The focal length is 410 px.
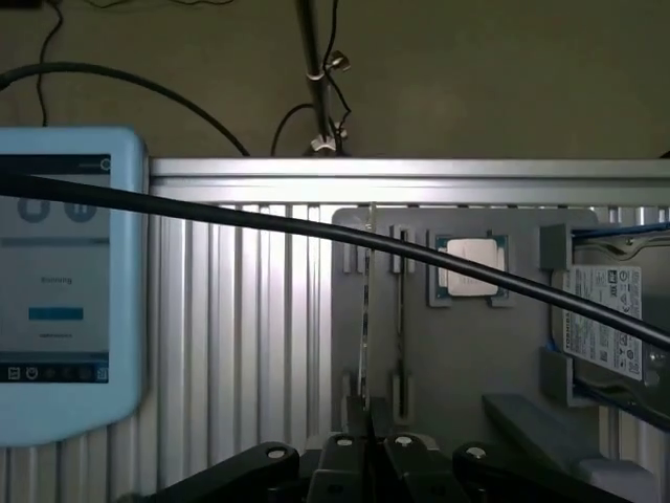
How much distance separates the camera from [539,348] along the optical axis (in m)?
0.32

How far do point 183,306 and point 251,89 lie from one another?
3.274ft

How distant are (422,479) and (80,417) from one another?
292 mm

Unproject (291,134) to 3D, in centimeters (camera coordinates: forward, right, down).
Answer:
(116.0, -12.0, -34.3)

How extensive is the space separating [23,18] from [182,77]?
0.51m

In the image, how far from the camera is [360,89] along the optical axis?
3.854 feet

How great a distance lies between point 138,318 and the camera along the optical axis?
0.29m

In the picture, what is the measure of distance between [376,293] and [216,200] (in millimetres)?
147

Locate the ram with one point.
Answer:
[366, 314]

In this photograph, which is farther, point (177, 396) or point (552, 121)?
point (552, 121)

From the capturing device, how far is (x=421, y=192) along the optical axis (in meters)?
0.33

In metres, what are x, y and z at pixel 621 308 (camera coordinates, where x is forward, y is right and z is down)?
(0.235, 0.166, 0.030)

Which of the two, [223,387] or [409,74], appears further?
[409,74]

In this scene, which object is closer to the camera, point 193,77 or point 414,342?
point 414,342

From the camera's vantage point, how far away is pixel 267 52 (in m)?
1.18

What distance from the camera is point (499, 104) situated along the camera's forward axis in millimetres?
1172

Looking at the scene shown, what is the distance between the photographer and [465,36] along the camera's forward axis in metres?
1.18

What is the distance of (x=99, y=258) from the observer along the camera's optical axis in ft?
0.96
